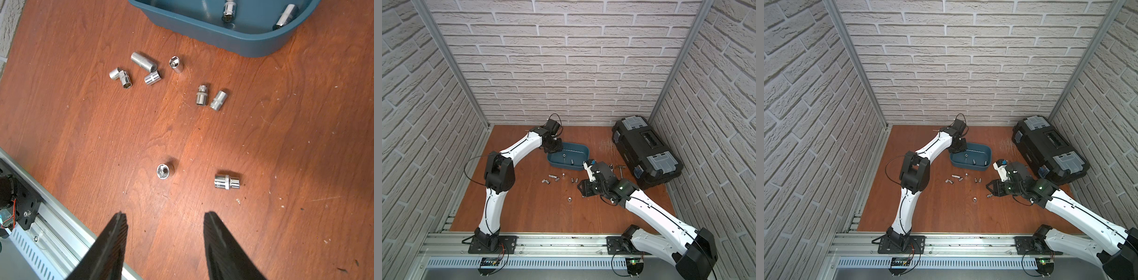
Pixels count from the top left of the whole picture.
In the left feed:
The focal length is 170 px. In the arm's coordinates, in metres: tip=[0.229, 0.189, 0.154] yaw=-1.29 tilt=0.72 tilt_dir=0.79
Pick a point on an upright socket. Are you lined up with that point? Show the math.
Upright socket: at (165, 170)
Where the gripper would land if lowered straight down: (211, 184)
Gap right in the image ≈ -0.063 m
Gap up in the image ≈ 0.014 m
Image right, in the arm's axes = (cos(yaw), sin(yaw)) = (cos(-1.29), sin(-1.29)) = (0.277, -0.961)
Image up, in the arm's axes = (-sin(yaw), cos(yaw)) = (0.961, 0.277)
Move = gap right * image right + gap up * image up = -0.063 * (0.277, -0.961) + 0.014 * (0.961, 0.277) = (-0.004, 0.064) m
Goal = tip + move = (0.229, 0.189) + (-0.004, 0.064) = (0.225, 0.253) m
Distance to move = sqrt((-0.004)^2 + 0.064^2) = 0.064 m
Lined up (within 0.02 m)? 0.064 >= 0.02, so no
